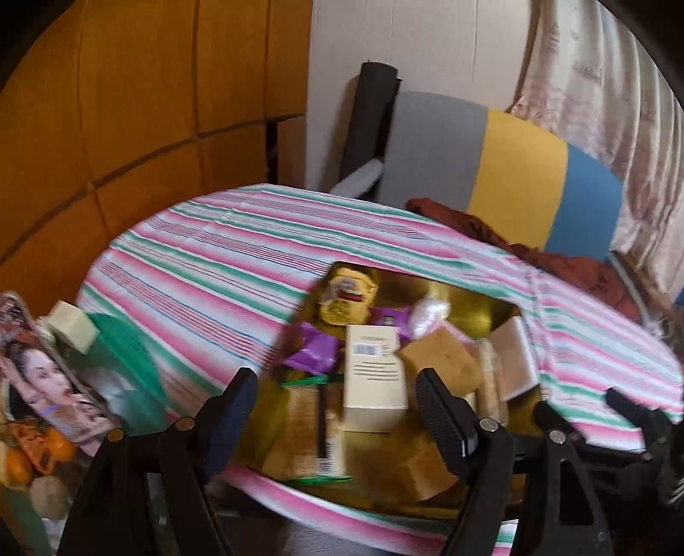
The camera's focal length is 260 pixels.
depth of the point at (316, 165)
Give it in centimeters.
135.4 cm.
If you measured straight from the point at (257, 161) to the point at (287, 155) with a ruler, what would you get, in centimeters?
22.7 cm.
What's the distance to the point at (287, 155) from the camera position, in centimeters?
112.6 cm.
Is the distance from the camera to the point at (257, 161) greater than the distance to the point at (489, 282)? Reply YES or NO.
YES.
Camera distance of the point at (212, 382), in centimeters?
25.6 cm.
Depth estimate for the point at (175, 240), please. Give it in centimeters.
46.2 cm.
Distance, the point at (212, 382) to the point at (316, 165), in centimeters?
138.4 cm.
